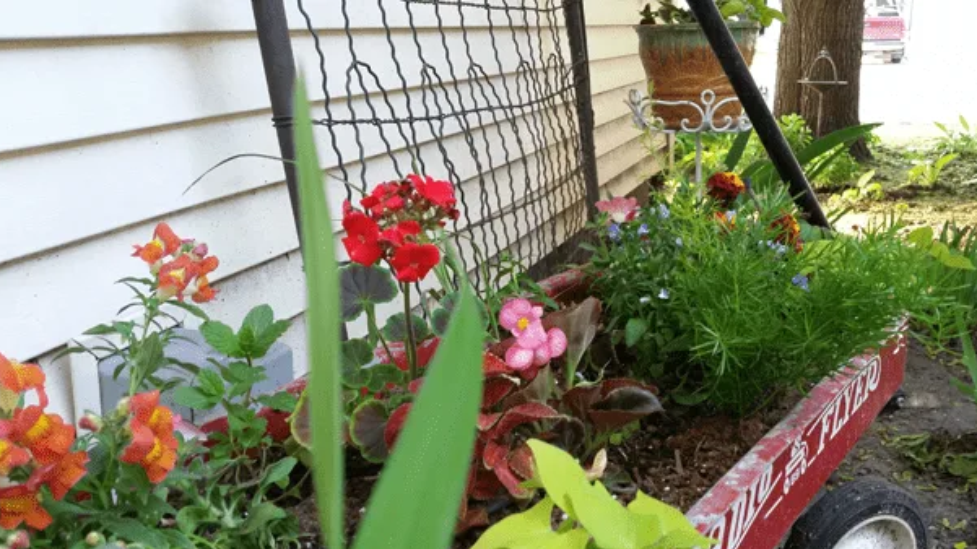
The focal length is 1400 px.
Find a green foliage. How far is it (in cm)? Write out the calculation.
Location: (746, 298)
Opposite edges: (597, 291), (922, 298)
Size in pixels = √((922 - 597)² + (298 - 291)²) = 325 px
True size ≈ 37.7 cm
Distance = focal length · true size / size in pixels = 1400 · 37.7 / 325 = 162.4 cm
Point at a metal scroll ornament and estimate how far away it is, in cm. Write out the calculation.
Location: (690, 124)
Opposite edges: (631, 112), (751, 129)
Size in pixels = √((751 - 631)² + (129 - 112)²) = 121 px
True size ≈ 23.5 cm
Distance = focal length · true size / size in pixels = 1400 · 23.5 / 121 = 271.9 cm
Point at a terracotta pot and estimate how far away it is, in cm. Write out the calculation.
Location: (690, 70)
Opposite edges: (649, 88), (756, 38)
Size in pixels = √((756 - 649)² + (88 - 38)²) = 118 px
True size ≈ 23.5 cm
Distance = focal length · true size / size in pixels = 1400 · 23.5 / 118 = 278.8 cm
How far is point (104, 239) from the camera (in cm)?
161.2
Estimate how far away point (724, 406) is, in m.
1.661
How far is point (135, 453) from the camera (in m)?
1.163
